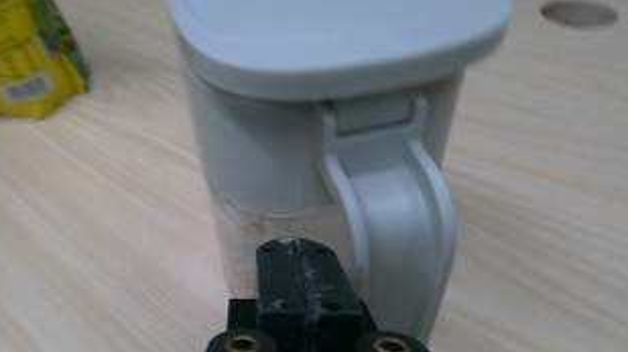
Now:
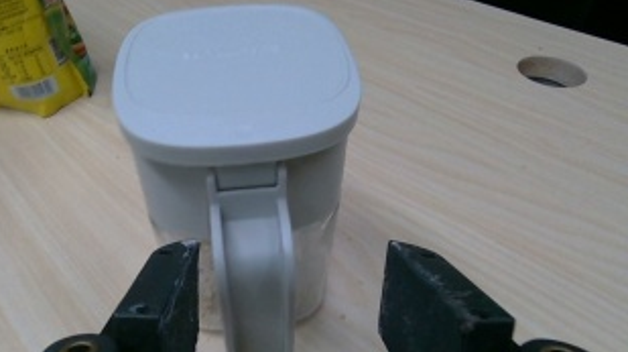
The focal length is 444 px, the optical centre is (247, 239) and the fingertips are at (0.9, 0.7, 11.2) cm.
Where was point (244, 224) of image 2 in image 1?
[370, 179]
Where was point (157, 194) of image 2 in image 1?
[231, 159]
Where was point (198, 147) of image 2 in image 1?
[323, 69]
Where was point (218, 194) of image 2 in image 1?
[339, 140]
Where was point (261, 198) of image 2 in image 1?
[386, 142]
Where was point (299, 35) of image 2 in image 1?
out of view
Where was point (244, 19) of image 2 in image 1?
out of view
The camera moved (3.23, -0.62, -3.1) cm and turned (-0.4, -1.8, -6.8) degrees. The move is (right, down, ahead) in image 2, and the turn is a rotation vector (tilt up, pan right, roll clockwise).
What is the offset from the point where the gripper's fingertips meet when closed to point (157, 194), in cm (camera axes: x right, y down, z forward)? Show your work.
Same point in image 1: (231, 159)
Lens distortion: small
Corrected for the turn = (231, 159) rotated by (0.4, 1.8, 6.8) degrees = (255, 155)
Parallax in x = 255 - 157 = 98 px
Pixels from centre = 255 - 247 = 8 px
Depth = (focal length · move right - pixels from centre · move ahead) / parallax = (444 · 3.23 - 8 · (-3.1)) / 98 = (1434.12 - (-24.8)) / 98 = 1458.92 / 98 = 14.9 cm
Right of the camera = (x - centre x) · depth / focal length = (157 - 247) · 14.9 / 444 = -3.0 cm
Down from the camera = (y - centre y) · depth / focal length = (194 - 239) · 14.9 / 444 = -1.5 cm
Offset = (right, down, depth) - fingertips = (-3.0, -1.5, 14.9) - (0.9, 0.7, 11.2) = (-3.9, -2.2, 3.7) cm
Between the fingers? no
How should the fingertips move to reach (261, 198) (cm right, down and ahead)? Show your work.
Same point in image 1: (386, 142)
Lens distortion: small
Corrected for the turn = (386, 142) rotated by (0.4, 1.8, 6.8) degrees = (413, 156)
Parallax in x = 413 - 261 = 152 px
Pixels from centre = 413 - 247 = 166 px
Depth = (focal length · move right - pixels from centre · move ahead) / parallax = (444 · 3.23 - 166 · (-3.1)) / 152 = (1434.12 - (-514.6)) / 152 = 1948.72 / 152 = 12.8 cm
Right of the camera = (x - centre x) · depth / focal length = (261 - 247) · 12.8 / 444 = 0.4 cm
Down from the camera = (y - centre y) · depth / focal length = (198 - 239) · 12.8 / 444 = -1.2 cm
Offset = (right, down, depth) - fingertips = (0.4, -1.2, 12.8) - (0.9, 0.7, 11.2) = (-0.5, -1.9, 1.6) cm
Between the fingers? no
